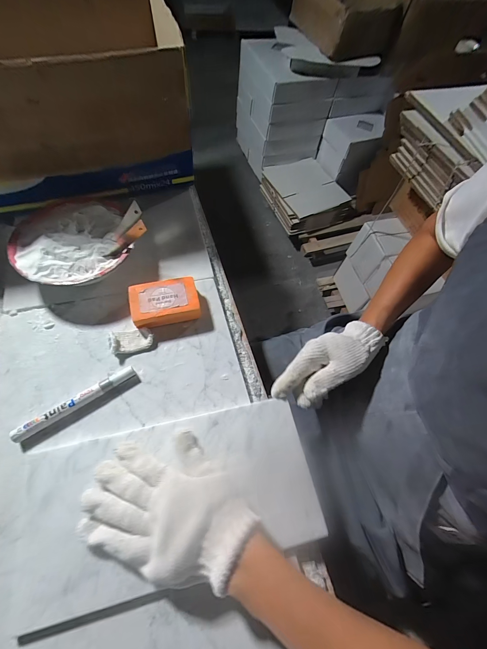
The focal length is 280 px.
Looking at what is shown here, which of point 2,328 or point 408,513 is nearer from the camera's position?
point 408,513

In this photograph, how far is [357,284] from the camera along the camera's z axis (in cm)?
118.0

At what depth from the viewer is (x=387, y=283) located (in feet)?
1.372

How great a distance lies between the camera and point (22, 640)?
0.251 metres

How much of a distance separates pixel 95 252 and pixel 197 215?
207 millimetres

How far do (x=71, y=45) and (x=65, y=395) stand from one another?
2.801ft

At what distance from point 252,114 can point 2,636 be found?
6.698 ft

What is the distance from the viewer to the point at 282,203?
4.844ft

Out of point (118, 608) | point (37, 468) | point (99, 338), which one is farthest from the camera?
point (99, 338)

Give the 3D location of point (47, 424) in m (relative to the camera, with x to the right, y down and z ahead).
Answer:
(-0.228, 0.117, 0.328)

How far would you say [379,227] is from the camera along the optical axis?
3.398 feet

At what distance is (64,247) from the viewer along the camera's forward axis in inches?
15.80

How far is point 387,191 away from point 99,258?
162.2cm

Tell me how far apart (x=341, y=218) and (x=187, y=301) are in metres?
1.402

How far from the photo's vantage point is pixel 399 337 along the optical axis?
0.377 metres

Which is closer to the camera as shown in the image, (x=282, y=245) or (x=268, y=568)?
(x=268, y=568)

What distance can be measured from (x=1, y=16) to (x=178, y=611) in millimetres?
1126

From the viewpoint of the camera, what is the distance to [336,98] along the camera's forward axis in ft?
4.630

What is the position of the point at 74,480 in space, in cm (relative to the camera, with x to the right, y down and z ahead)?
(-18.1, 16.7, 30.0)

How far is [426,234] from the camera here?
40.3cm

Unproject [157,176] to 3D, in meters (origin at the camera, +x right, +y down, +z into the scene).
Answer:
(-0.156, -0.268, 0.510)

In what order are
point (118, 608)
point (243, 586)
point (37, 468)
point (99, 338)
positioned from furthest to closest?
1. point (99, 338)
2. point (37, 468)
3. point (118, 608)
4. point (243, 586)
